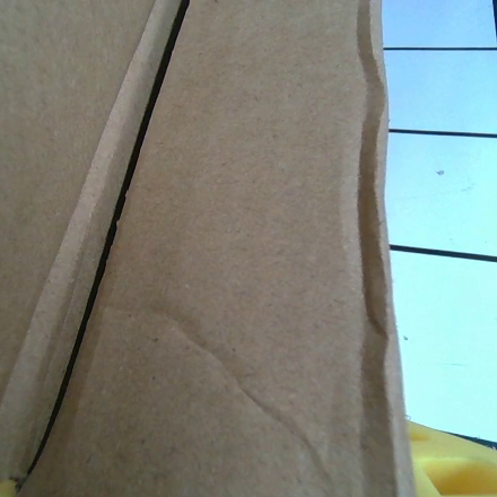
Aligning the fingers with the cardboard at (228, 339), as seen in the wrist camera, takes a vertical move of 0.037 m up.
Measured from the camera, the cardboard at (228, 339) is 0.062 m away.
